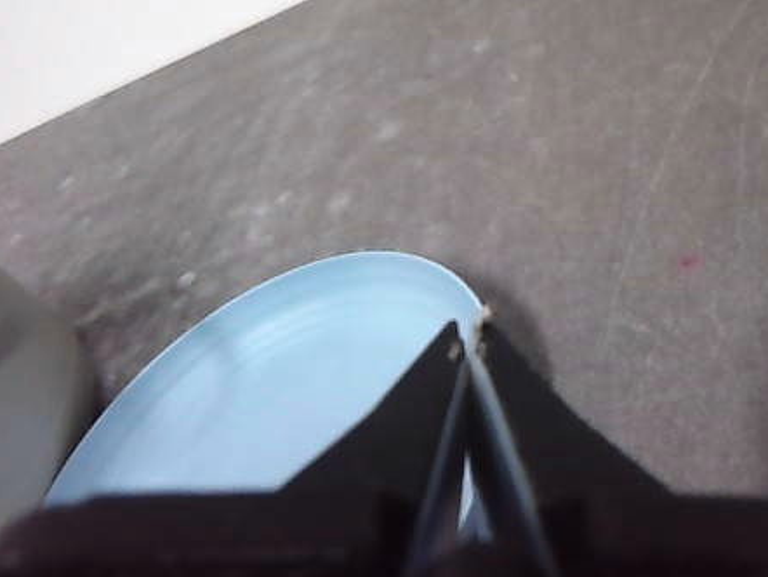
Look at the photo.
For the fingers to line up with the blue plate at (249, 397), the hand should shift 95 mm to the left.
According to the wrist camera, the blue plate sits relative to the claw's center line at 135 mm down.
Ignoring sideways offset, the blue plate is ahead of the fingertips along the tool axis by 171 mm.
